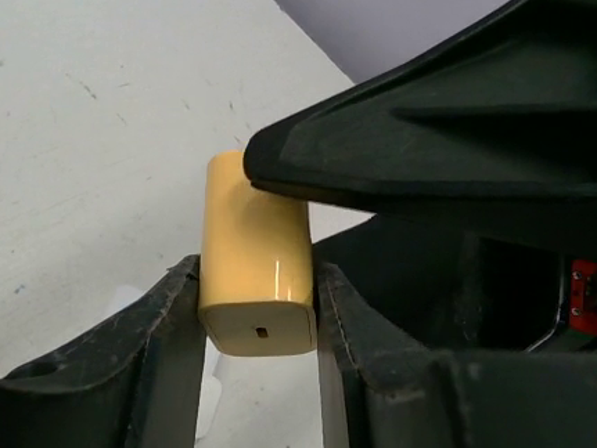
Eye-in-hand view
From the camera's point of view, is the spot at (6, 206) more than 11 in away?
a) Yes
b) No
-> a
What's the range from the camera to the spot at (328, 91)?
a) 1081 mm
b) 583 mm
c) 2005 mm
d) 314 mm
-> b
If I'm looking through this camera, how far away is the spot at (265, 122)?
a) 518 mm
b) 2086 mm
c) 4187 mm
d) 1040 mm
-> a
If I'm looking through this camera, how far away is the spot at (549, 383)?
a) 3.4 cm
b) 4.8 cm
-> a
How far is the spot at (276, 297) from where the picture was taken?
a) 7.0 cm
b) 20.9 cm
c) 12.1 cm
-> c
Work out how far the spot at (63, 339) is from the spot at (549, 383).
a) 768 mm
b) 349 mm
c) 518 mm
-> b
